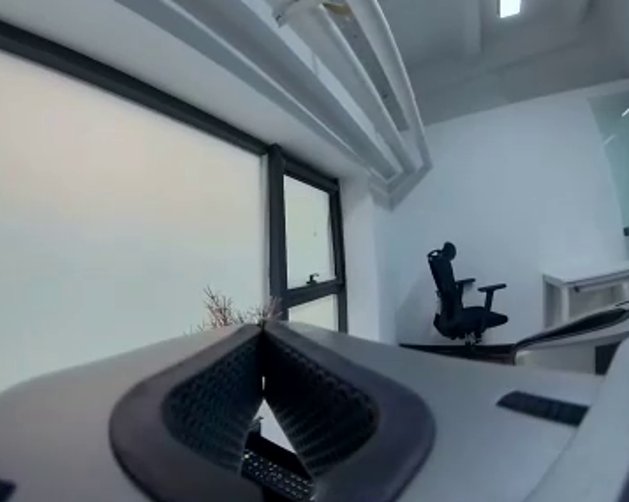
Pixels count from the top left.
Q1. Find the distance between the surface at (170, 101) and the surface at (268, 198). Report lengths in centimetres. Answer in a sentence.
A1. A straight line from the surface at (170, 101) to the surface at (268, 198) would be 73 centimetres long.

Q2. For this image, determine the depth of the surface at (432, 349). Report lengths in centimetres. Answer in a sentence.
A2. Relative to the camera, the surface at (432, 349) sits at a depth of 275 centimetres.

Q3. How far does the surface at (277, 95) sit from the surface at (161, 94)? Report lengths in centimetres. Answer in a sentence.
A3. The surface at (277, 95) lies at a distance from the surface at (161, 94) of about 51 centimetres.

